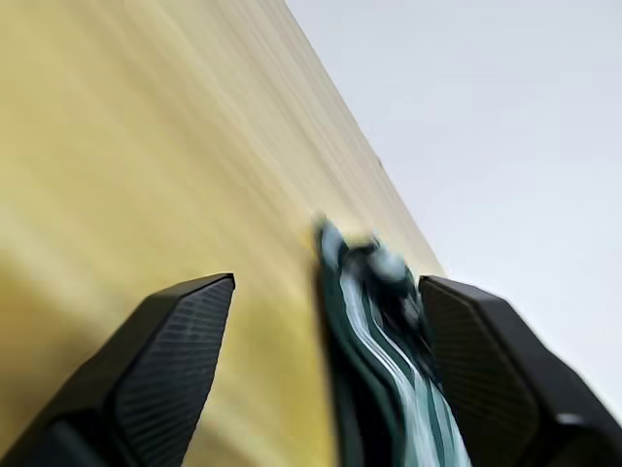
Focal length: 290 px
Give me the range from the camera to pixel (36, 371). 7.6cm
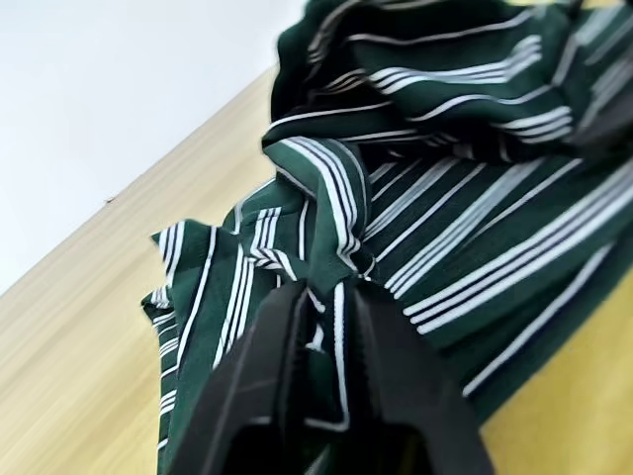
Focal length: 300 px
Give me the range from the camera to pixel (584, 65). 13.1cm
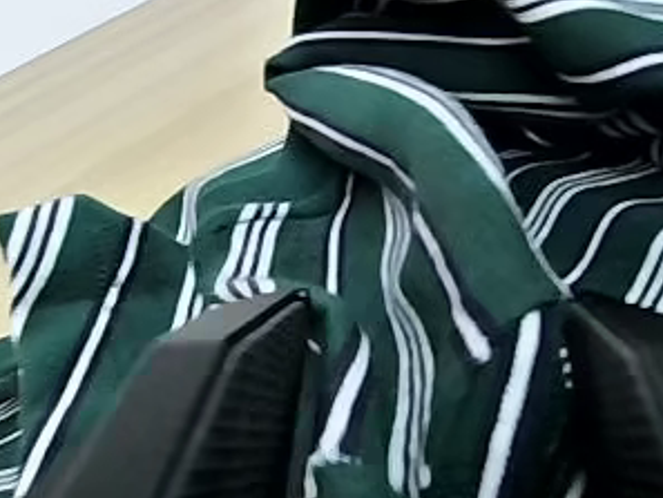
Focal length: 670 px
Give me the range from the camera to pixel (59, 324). 14.9cm
